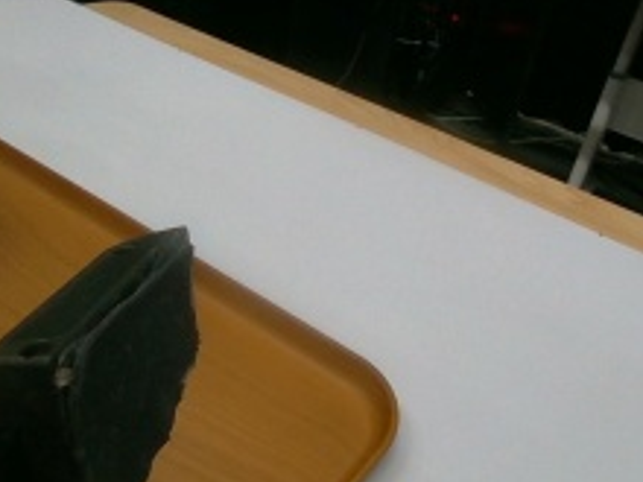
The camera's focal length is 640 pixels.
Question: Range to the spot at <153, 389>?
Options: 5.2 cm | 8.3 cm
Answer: 8.3 cm

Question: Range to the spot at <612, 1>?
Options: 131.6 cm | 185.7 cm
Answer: 185.7 cm

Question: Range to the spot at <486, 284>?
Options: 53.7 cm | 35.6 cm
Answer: 35.6 cm

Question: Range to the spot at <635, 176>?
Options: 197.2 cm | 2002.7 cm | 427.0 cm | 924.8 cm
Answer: 197.2 cm

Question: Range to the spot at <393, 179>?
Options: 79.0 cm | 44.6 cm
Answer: 44.6 cm

